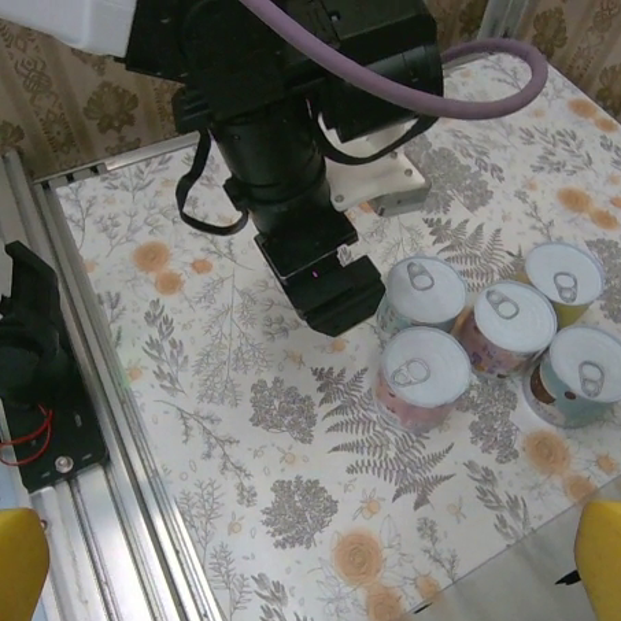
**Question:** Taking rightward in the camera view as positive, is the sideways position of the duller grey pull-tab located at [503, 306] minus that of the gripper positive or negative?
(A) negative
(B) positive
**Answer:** B

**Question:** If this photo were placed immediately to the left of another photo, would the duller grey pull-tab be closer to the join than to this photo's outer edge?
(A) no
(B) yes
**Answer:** B

